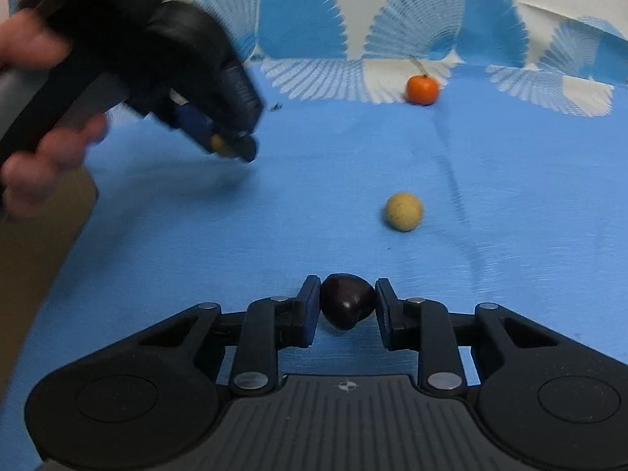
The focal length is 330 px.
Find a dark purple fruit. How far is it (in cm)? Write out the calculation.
Position in the image: (348, 299)
Edge pixels: (324, 314), (366, 282)
Size in pixels = sqrt((366 - 324)**2 + (314 - 282)**2) = 53 px
Real size ~ 2.2 cm
Distance = focal length * real size / size in pixels = 330 * 2.2 / 53 = 13.7 cm
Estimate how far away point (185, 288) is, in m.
0.182
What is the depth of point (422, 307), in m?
0.093
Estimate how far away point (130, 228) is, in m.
0.222
